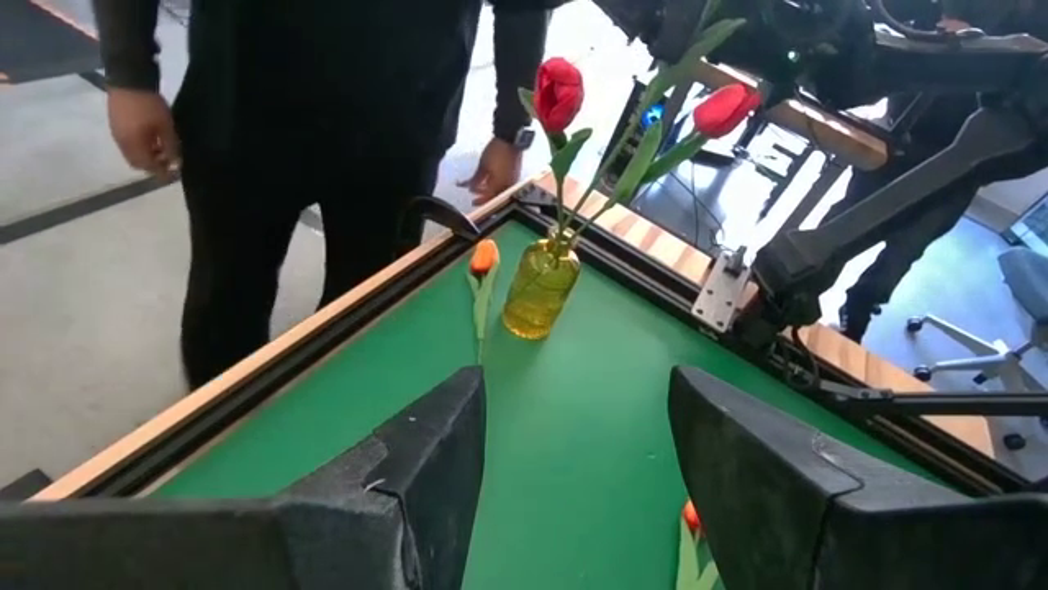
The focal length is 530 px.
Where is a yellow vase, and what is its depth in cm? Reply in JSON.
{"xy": [547, 269], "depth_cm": 54.9}
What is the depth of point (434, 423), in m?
0.078
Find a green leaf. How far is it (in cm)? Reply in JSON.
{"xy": [645, 153], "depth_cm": 42.9}
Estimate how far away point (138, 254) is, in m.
1.559
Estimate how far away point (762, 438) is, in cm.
7.3
